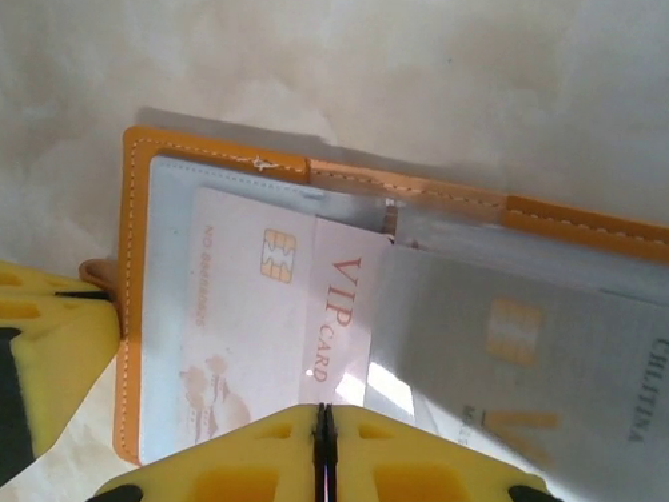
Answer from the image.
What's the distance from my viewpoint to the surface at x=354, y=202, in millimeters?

116

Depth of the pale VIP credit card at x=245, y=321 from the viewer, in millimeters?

129

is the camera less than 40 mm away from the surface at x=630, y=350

No.

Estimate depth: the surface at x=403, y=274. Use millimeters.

104

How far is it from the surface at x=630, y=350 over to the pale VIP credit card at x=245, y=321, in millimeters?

82

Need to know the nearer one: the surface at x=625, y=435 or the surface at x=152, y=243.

surface at x=625, y=435

